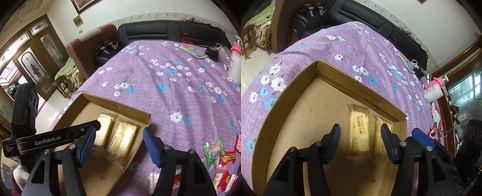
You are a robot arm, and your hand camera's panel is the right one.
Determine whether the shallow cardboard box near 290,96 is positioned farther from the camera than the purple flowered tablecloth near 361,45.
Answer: no
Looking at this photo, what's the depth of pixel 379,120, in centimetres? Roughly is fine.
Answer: ~17 centimetres
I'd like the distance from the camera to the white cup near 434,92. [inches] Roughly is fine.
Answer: ~15 inches
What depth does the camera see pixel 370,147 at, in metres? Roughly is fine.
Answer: ~0.14 metres
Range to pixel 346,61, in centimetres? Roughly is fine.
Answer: ~20 centimetres
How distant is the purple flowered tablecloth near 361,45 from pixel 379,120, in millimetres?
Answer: ~243 millimetres
